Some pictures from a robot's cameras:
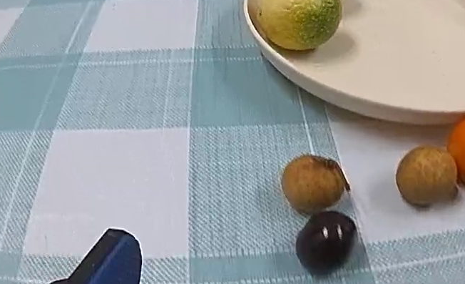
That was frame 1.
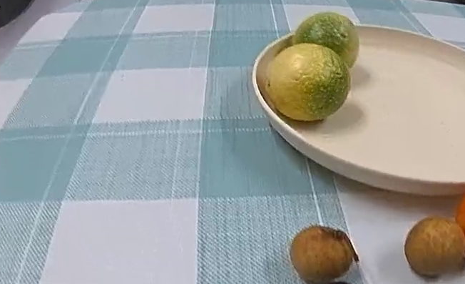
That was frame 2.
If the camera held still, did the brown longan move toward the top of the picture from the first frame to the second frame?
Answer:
no
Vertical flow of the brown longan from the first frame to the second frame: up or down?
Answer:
down
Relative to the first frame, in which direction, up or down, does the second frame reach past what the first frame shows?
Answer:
up
